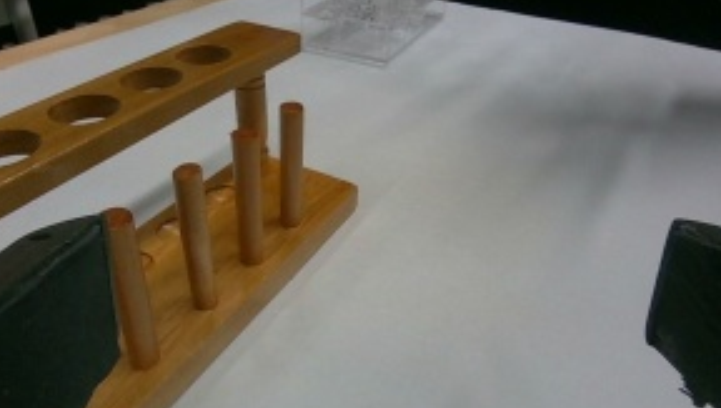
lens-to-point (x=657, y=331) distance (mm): 87
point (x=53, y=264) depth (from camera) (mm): 68
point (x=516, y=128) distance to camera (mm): 368
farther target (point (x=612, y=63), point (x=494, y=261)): point (x=612, y=63)
